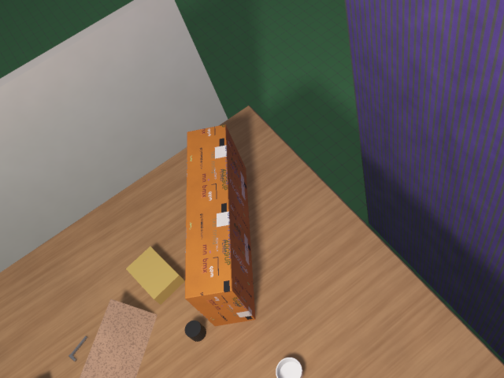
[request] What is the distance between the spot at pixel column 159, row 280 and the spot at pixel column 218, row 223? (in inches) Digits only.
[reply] 5.8
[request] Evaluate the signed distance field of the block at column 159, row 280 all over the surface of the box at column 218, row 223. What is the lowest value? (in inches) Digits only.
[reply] 1.7
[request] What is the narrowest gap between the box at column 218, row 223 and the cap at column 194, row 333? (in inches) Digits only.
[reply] 0.5
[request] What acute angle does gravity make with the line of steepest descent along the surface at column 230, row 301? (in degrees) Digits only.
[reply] 0
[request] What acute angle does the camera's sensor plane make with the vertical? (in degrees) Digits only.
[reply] 55
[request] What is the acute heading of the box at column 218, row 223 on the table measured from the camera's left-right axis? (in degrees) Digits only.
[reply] 87
